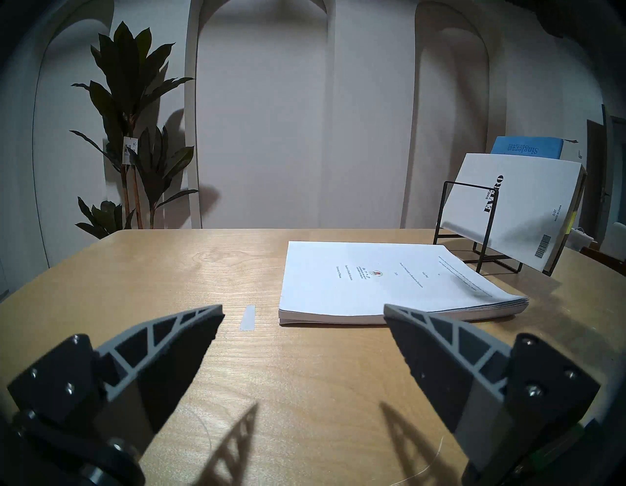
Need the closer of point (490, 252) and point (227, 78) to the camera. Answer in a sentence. Weighing point (490, 252) against point (227, 78) for camera distance, the nearer is point (490, 252).
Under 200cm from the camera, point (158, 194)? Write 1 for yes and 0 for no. 1
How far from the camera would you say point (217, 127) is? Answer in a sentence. Seen from the camera, point (217, 127) lies at a depth of 137cm.
